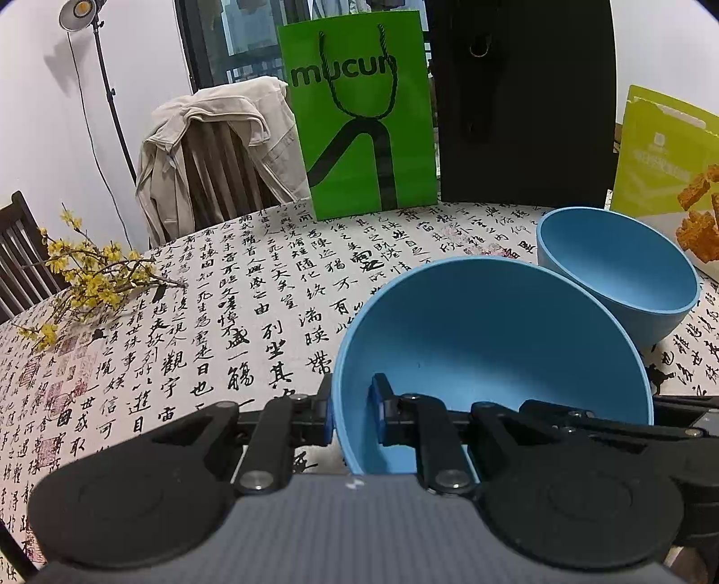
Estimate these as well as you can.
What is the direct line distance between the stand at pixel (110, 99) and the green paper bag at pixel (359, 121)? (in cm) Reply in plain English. It's about 147.3 cm.
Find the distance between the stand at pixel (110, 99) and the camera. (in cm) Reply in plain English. Roughly 101.4 cm from the viewpoint.
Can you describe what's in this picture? A black gripper reaches over a table covered in a cloth with East Asian calligraphy, with blue bowls, a green bag, yellow flowers and a snack package on it, and a garment draped over a chair behind.
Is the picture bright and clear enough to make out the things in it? Yes, the scene is well lit and mostly sharp.
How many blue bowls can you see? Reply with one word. Two
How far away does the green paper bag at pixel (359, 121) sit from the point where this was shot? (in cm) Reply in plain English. It's about 37.7 cm away.
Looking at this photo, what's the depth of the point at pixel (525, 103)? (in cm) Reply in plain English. The camera is 33.6 cm from the point at pixel (525, 103).
